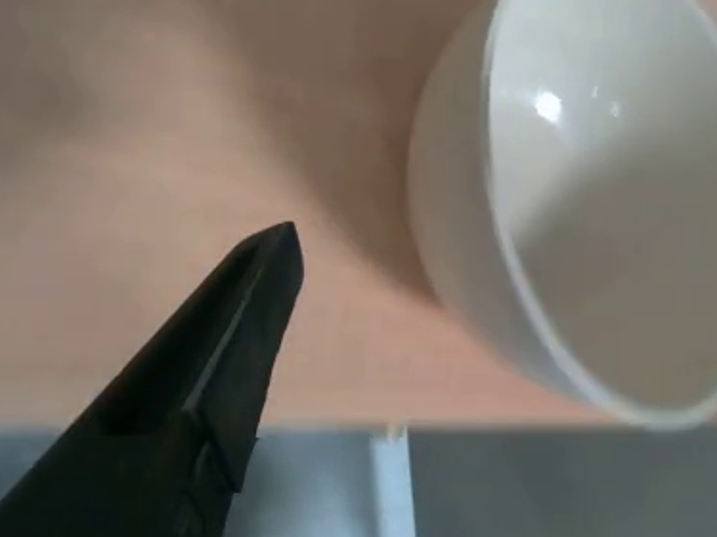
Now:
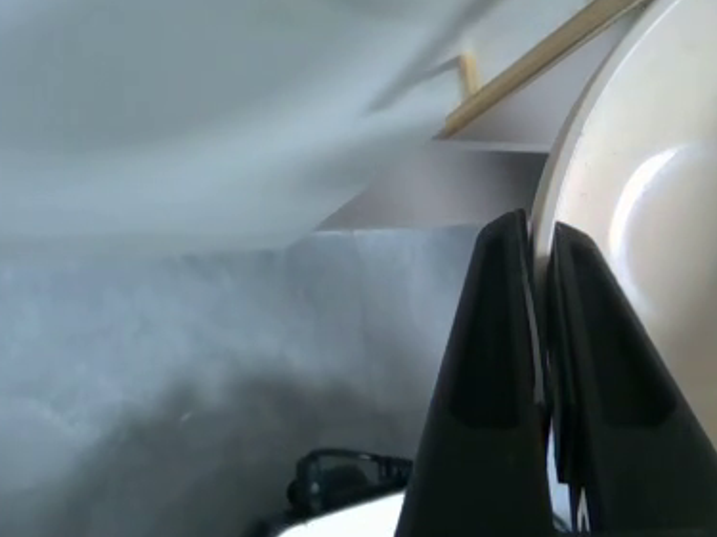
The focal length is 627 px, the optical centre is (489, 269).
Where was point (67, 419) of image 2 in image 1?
out of view
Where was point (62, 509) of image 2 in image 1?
out of view
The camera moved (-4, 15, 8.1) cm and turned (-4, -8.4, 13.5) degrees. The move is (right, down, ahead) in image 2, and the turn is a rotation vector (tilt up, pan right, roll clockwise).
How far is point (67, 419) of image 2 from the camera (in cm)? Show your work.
In image 1: out of view, so can't triangulate
Depth: about 66.0 cm
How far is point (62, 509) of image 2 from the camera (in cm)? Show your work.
In image 1: out of view, so can't triangulate
Depth: about 65.3 cm
